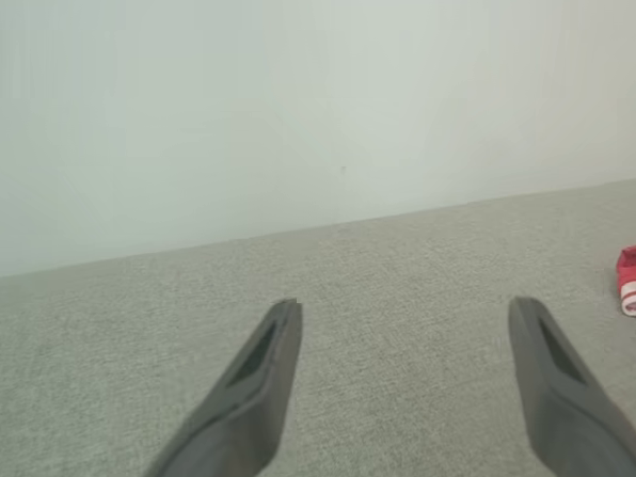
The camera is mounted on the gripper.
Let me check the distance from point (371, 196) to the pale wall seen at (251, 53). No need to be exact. approx. 188 millimeters
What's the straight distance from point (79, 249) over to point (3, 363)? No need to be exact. approx. 275 millimeters
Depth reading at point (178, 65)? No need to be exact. approx. 487 millimeters
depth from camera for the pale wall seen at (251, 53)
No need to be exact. approx. 500 millimeters
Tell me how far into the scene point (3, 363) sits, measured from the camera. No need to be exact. approx. 257 millimeters
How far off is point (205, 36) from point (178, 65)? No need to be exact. approx. 34 millimeters
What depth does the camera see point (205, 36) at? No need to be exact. approx. 485 millimeters
